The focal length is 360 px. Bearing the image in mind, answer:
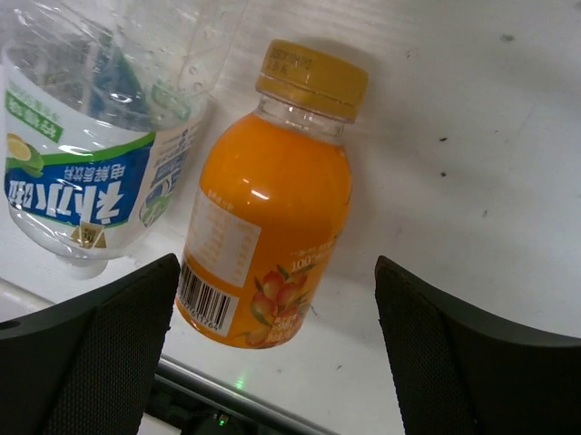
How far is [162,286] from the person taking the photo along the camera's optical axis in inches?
5.12

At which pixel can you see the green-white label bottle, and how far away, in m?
(86, 163), 0.134 m

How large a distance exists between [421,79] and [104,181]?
0.436 ft

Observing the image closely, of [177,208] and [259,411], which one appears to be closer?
[177,208]

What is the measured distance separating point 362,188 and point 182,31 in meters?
0.111

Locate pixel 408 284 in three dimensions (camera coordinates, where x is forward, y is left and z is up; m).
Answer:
(0.108, -0.036, -0.019)

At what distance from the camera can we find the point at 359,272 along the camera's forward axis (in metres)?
0.202

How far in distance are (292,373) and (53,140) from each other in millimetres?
222

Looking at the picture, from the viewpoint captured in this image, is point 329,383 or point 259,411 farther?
point 259,411

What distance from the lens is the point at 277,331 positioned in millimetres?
147

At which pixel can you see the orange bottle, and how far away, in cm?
(272, 217), 12.4 cm

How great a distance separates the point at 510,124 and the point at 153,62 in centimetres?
16.3

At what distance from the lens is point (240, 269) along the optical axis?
13.1 centimetres

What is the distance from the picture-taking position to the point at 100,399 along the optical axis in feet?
0.295

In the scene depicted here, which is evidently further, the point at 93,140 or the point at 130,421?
the point at 93,140

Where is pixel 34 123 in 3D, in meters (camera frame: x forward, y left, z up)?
(0.130, 0.095, 0.037)

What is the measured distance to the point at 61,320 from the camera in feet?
0.262

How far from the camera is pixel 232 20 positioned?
0.152 m

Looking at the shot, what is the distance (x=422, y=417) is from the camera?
9.4 cm
